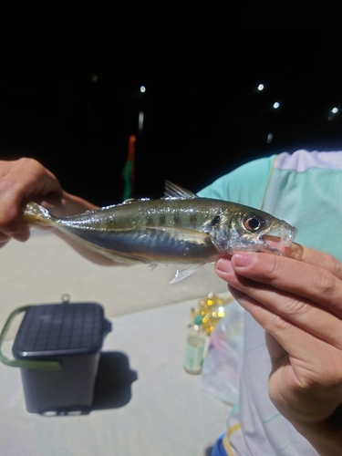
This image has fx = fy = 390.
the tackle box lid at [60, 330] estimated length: 9in.
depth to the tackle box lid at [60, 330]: 37in.
